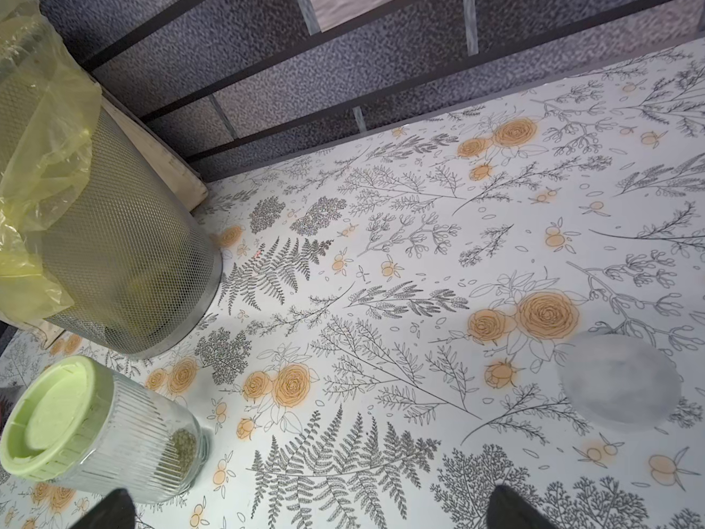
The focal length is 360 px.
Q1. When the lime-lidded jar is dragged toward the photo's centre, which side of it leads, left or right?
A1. Right.

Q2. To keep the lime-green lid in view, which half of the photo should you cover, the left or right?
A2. Right.

